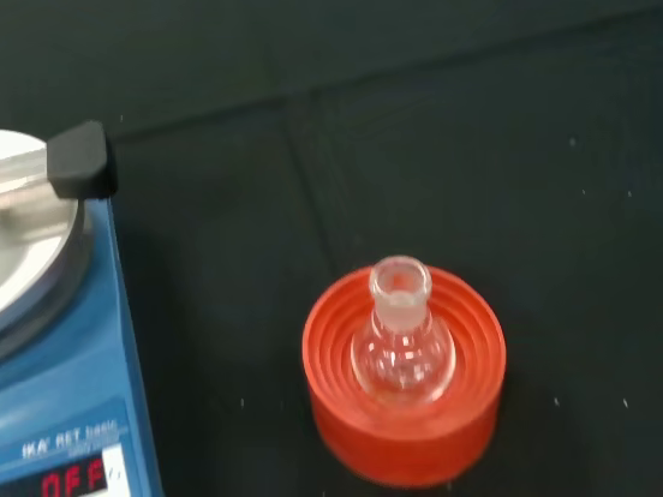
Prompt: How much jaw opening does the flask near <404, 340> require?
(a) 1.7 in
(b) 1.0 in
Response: a

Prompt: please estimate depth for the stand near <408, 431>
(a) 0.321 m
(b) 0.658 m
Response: a

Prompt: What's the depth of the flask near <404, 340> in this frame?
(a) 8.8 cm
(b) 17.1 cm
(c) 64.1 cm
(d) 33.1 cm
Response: d

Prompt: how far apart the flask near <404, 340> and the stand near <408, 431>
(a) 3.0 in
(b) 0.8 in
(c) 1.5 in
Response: c

